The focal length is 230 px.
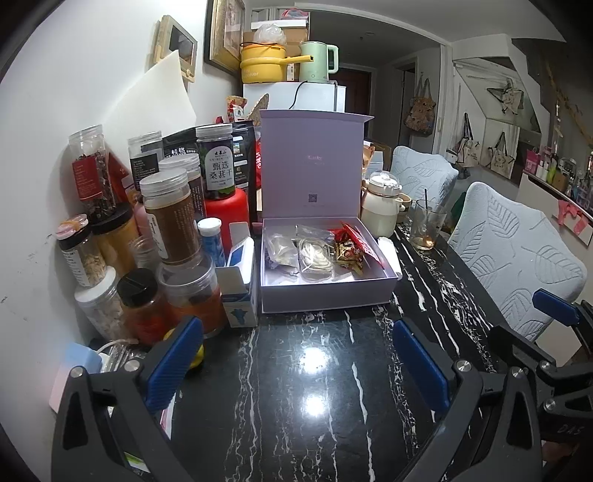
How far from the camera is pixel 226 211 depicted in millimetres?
344

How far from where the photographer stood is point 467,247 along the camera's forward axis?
0.507 m

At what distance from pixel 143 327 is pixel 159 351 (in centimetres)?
24.0

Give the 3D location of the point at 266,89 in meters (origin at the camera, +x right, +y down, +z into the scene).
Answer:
(-0.142, -0.786, 0.897)

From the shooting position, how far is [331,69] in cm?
88.7

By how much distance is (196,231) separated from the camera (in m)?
0.262

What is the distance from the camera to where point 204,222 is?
29.4cm

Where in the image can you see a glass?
(426, 226)

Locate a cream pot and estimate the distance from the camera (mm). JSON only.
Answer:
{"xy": [380, 204], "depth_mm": 488}

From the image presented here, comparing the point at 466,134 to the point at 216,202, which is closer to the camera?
the point at 216,202

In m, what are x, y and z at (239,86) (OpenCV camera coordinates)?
(-0.332, -0.977, 1.070)

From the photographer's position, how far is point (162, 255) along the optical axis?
0.793 feet

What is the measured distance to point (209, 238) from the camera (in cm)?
29.3

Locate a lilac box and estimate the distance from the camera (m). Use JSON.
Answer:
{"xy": [326, 292], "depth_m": 0.340}

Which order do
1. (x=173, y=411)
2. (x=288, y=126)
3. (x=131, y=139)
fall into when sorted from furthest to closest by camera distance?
(x=288, y=126)
(x=131, y=139)
(x=173, y=411)

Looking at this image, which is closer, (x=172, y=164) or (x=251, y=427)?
(x=251, y=427)

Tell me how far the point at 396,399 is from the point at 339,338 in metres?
0.125

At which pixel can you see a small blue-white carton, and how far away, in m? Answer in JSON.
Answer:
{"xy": [239, 292], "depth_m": 0.285}

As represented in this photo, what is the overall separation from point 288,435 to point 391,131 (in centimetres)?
366.2

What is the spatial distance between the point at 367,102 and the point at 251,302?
13.461ft

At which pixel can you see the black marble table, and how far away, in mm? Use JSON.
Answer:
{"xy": [297, 389], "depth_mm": 247}

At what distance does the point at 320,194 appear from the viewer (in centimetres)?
48.8
